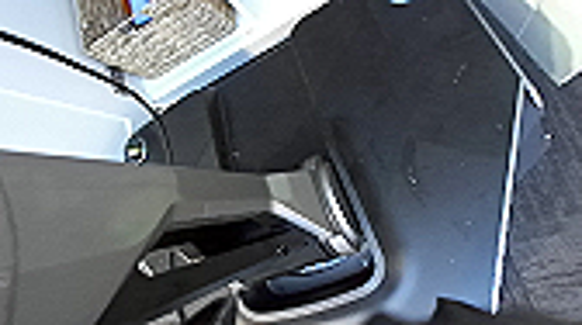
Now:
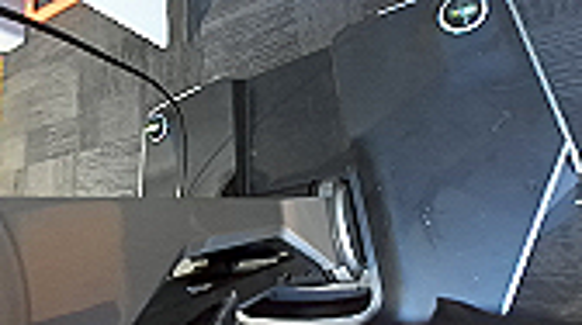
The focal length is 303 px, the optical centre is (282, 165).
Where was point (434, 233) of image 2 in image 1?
[422, 190]
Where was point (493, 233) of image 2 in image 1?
[475, 177]
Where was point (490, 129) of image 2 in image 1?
[451, 83]
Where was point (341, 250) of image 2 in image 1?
[334, 221]
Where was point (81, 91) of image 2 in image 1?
hidden
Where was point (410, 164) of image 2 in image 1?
[385, 131]
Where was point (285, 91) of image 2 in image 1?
[256, 92]
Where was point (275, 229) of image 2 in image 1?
[264, 205]
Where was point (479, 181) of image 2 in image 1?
[452, 132]
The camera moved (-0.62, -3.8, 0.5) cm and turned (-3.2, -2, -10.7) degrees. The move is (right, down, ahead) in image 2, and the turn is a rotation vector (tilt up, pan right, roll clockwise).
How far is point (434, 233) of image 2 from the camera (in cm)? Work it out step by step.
Same point in image 1: (422, 190)
Lens distortion: small
Without the rotation = (422, 190) rotated by (3.2, 2, 10.7) degrees = (429, 200)
Shift in y = 200 - 233 = -33 px
Pixels from centre = 200 - 165 = 35 px
Depth = (focal length * move down - pixels from centre * move ahead) / shift = (303 * (-3.8) - 35 * 0.5) / (-33) = (-1151.4 - 17.5) / (-33) = -1168.9 / (-33) = 35.4 cm
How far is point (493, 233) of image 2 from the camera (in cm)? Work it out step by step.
Same point in image 1: (475, 177)
Lens distortion: small
Without the rotation = (475, 177) rotated by (3.2, 2, 10.7) degrees = (485, 198)
Shift in y = 198 - 233 = -35 px
Pixels from centre = 198 - 165 = 33 px
Depth = (focal length * move down - pixels from centre * move ahead) / shift = (303 * (-3.8) - 33 * 0.5) / (-35) = (-1151.4 - 16.5) / (-35) = -1167.9 / (-35) = 33.4 cm
